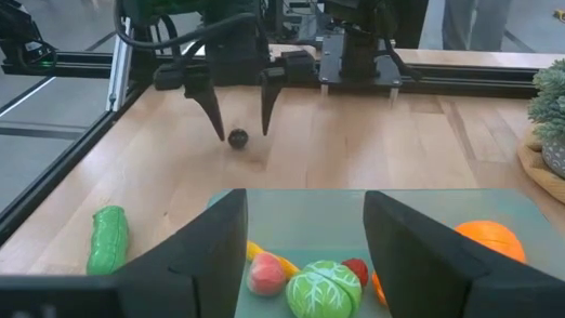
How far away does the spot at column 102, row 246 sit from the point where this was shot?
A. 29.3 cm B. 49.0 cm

A. 29.3 cm

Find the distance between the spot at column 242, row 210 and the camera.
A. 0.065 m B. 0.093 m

B. 0.093 m

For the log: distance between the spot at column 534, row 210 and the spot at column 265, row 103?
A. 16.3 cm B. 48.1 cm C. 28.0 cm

C. 28.0 cm

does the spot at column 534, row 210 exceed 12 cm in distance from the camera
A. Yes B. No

A. Yes

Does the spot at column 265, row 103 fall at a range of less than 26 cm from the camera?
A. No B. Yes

A. No

